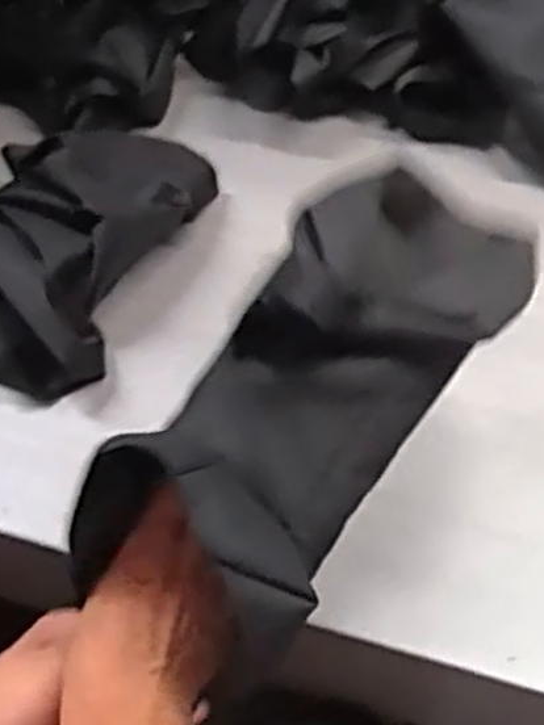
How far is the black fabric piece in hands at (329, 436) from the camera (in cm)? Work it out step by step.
Edges: (527, 239), (211, 693)
True size ≈ 26.0 cm
Apparent size = √((527 − 211)² + (693 − 239)²) = 553 px
Focal length ≈ 960 px
Depth = focal length × true size / apparent size = 960 × 26.0 / 553 = 45.1 cm
